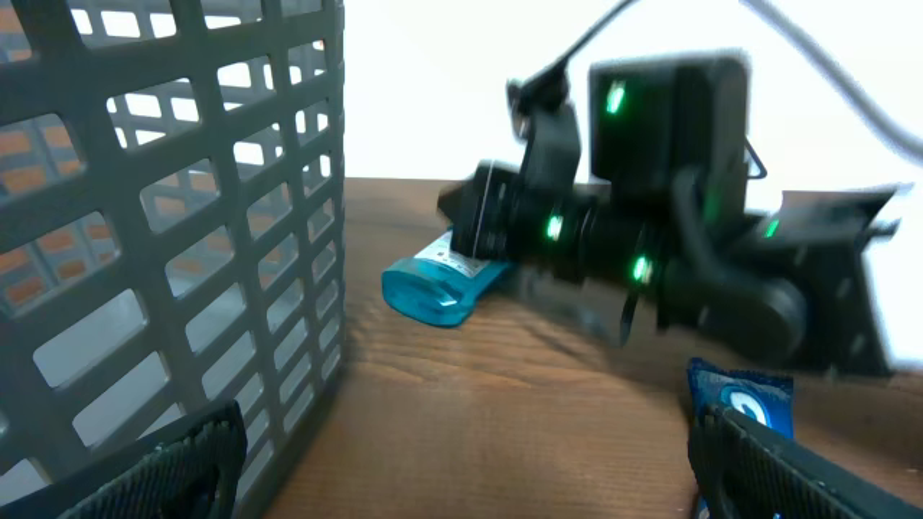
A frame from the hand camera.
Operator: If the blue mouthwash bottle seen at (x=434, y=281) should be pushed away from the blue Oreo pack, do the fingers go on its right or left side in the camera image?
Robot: right
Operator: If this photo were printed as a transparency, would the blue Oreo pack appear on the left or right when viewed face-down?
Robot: left
